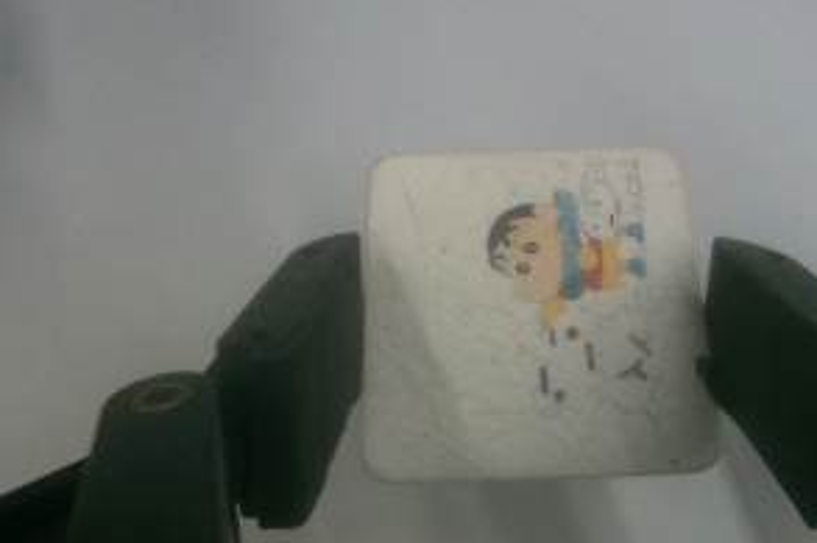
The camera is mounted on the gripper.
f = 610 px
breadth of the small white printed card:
50mm
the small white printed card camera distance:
87mm
